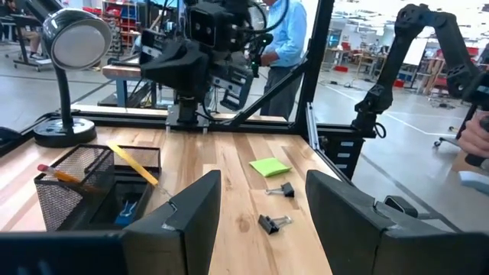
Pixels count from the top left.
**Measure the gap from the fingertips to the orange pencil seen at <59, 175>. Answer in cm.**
Approximately 29.2cm.

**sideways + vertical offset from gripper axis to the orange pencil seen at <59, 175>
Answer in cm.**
Left by 23.0cm, down by 8.3cm.

